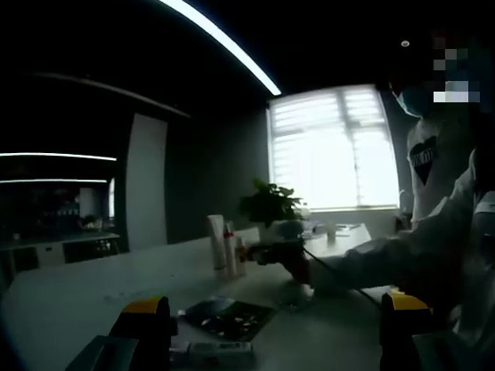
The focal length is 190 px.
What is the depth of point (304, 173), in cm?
246.2
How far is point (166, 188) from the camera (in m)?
2.93
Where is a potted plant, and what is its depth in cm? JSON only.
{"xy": [273, 205], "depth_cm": 104.3}
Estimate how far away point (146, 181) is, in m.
2.48
